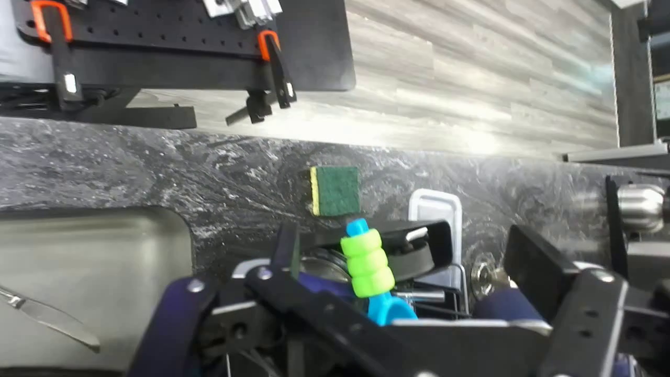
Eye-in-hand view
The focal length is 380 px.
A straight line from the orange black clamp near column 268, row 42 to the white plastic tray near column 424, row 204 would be 15.3 inches long.
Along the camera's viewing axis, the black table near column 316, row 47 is 24.8 inches out.
